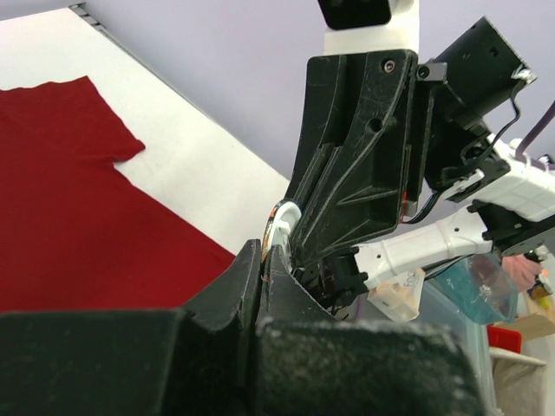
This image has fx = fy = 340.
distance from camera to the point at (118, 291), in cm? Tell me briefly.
Looking through the camera, the point at (118, 291) is about 47.6 centimeters away.
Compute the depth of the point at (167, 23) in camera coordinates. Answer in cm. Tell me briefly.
The camera is separated from the point at (167, 23) by 74.7 centimeters.
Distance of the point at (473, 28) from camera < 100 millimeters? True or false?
false
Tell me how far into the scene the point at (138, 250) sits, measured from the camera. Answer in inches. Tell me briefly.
The z-distance from the camera to the point at (138, 250) is 20.7 inches.
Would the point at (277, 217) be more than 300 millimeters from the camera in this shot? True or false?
false
